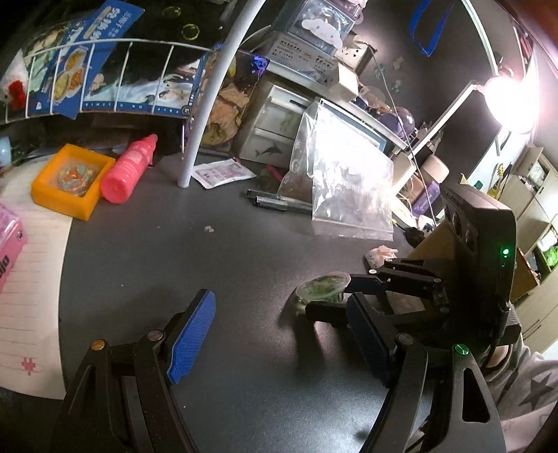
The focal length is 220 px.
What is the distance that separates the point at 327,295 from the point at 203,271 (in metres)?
0.099

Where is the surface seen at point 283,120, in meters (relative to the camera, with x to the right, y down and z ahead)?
(0.008, -0.169, 0.275)

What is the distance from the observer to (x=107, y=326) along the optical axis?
92mm

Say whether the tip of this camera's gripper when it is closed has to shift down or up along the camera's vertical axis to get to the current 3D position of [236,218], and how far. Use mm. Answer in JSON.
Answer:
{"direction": "up", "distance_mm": 54}

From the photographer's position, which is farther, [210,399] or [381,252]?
[381,252]

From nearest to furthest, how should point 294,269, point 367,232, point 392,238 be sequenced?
point 294,269, point 367,232, point 392,238

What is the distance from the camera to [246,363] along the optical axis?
12.2 cm

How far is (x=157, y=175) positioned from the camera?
203 millimetres

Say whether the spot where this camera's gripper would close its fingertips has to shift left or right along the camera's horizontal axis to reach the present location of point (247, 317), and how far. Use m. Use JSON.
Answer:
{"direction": "left", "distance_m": 0.021}

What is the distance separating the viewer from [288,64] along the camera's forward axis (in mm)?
219

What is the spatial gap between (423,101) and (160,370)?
32.40 inches

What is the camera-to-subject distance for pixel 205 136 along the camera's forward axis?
0.261 m

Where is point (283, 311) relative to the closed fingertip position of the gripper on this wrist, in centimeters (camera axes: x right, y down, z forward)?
(0.4, 2.3, 3.3)

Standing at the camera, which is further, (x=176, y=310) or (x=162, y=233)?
(x=162, y=233)

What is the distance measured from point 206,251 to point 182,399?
116mm

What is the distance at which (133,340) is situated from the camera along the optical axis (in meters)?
0.097

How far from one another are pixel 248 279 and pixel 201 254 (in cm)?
4.3

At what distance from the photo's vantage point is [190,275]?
0.486ft

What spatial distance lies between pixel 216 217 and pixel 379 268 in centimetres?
16.4

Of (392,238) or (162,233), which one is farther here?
(392,238)

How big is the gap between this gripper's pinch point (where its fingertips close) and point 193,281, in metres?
0.063

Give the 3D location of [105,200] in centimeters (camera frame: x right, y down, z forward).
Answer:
(-15.8, -3.5, 14.9)

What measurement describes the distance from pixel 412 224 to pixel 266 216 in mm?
416

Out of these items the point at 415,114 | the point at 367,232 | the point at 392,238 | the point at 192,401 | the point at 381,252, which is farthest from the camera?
the point at 415,114

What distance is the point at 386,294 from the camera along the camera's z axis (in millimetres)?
227

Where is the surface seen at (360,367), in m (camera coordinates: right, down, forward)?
(0.072, 0.112, 0.152)

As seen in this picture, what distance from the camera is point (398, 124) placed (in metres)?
0.327
